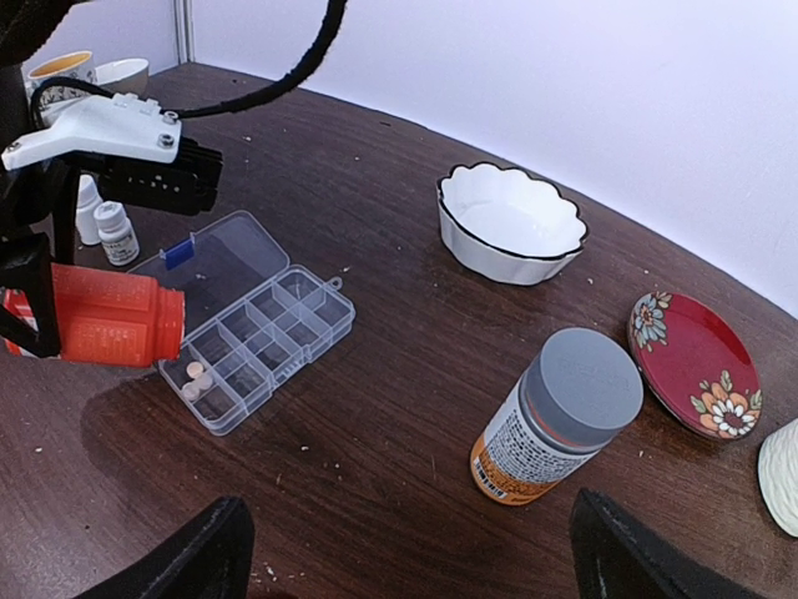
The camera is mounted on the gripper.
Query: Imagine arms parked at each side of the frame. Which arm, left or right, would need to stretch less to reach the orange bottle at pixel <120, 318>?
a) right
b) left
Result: b) left
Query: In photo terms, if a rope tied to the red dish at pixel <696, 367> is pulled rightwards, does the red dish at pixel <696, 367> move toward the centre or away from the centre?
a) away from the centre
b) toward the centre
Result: a) away from the centre
